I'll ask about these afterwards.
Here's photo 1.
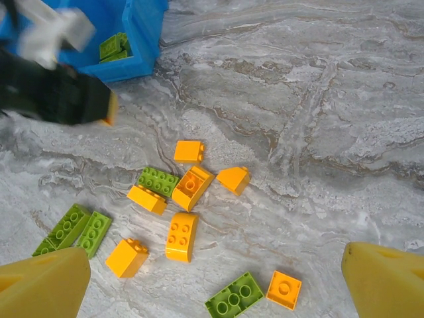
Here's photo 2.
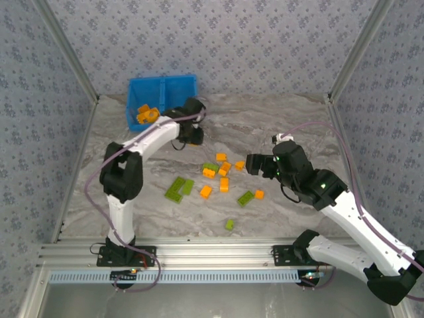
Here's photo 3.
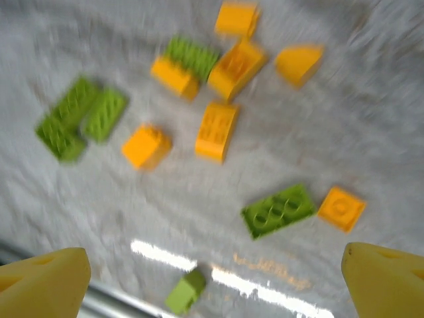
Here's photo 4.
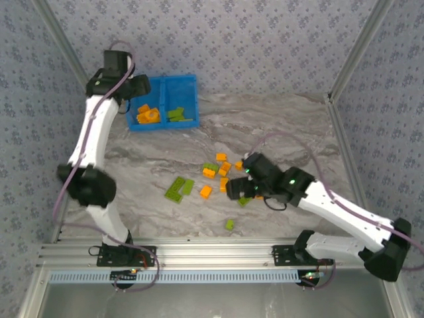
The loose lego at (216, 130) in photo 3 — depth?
Roughly 26.5 cm from the viewpoint.
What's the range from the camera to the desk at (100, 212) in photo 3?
31.4 cm.
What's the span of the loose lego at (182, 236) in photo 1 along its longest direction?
It's 6.1 cm long.
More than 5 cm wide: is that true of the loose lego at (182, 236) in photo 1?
no
